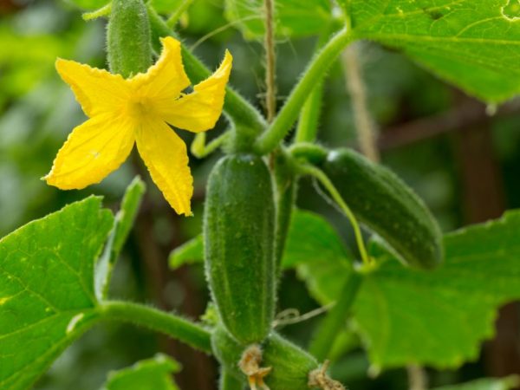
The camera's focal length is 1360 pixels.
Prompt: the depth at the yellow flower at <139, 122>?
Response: 59 cm.

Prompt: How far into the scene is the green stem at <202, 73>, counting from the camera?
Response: 65 cm.

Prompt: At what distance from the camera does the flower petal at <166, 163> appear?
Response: 58 cm.

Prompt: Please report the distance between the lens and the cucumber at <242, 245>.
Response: 64 cm.

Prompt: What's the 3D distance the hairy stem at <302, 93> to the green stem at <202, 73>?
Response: 5 cm.

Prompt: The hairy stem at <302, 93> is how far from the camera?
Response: 66 cm.

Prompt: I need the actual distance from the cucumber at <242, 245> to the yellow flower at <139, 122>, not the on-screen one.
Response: 9 cm.

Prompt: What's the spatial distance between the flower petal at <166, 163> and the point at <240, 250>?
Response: 8 cm.

